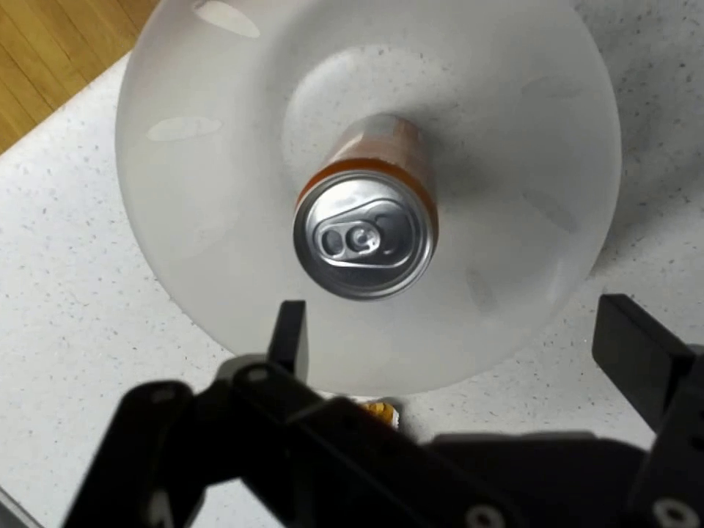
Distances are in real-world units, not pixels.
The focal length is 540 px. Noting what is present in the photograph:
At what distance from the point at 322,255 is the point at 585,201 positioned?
0.508 ft

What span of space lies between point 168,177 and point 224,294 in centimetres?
6.7

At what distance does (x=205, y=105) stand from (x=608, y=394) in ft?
0.961

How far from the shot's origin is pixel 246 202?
296 mm

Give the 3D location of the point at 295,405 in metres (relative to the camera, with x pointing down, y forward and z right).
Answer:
(0.027, 0.102, -0.011)

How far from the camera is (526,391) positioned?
13.67 inches

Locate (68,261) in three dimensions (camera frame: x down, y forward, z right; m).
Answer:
(-0.002, 0.352, -0.186)

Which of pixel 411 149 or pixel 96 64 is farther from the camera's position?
pixel 96 64

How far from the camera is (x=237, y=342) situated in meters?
0.284

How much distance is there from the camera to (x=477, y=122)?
28.2 centimetres

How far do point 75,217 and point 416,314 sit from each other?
0.222 meters

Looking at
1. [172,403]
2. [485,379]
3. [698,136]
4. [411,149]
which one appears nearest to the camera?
[172,403]

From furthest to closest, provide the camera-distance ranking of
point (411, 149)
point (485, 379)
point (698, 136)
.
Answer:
point (485, 379) > point (698, 136) > point (411, 149)

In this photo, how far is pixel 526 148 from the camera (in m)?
0.283

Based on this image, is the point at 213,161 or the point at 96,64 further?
the point at 96,64

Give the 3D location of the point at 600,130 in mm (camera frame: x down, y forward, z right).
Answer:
(-68, 274, 126)

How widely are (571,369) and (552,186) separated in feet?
0.400

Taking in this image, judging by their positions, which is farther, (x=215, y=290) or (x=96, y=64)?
(x=96, y=64)

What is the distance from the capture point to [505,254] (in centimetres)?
29.8

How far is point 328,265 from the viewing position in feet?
0.636

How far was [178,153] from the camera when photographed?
26.0 cm

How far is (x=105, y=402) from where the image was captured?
0.397 metres

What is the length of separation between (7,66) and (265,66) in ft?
4.478
